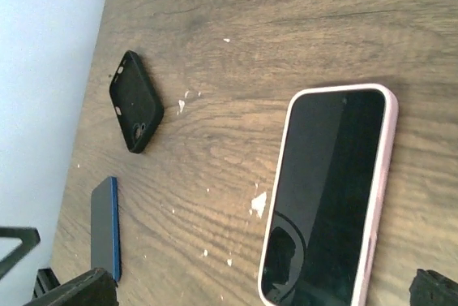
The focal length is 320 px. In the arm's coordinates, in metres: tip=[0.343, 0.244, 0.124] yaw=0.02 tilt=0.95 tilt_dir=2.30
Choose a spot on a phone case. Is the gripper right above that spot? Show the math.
Phone case: pixel (384, 149)
Spot straight below the gripper: (396, 270)
Gap right in the picture: about 0.003 m
Gap up in the picture: about 0.065 m
Picture right, in the arm's axes = (cos(yaw), sin(yaw)) = (cos(0.02), sin(0.02)) = (1.000, 0.020)
Picture up, in the arm's axes = (-sin(yaw), cos(yaw)) = (-0.020, 1.000)
Move = gap right * picture right + gap up * picture up = 0.003 * (1.000, 0.020) + 0.065 * (-0.020, 1.000) = (0.002, 0.065) m
Target = tip + move = (0.343, 0.244) + (0.002, 0.065) = (0.345, 0.309) m
Distance to move = sqrt(0.002^2 + 0.065^2) = 0.065 m
Lined up (within 0.02 m)? 0.065 >= 0.02, so no
